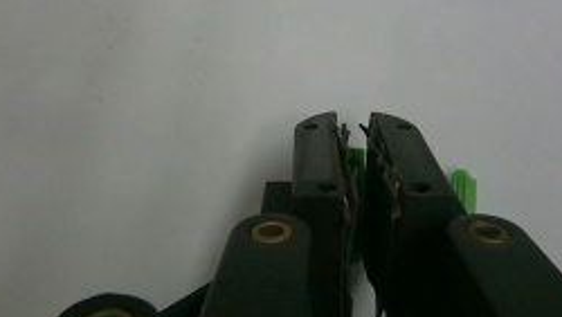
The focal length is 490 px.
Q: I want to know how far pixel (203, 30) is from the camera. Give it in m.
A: 0.125
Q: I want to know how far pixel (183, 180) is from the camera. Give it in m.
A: 0.113
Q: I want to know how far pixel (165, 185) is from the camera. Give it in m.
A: 0.112
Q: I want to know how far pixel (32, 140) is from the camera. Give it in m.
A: 0.113
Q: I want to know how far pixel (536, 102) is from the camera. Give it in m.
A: 0.127
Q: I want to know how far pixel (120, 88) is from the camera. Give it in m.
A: 0.118
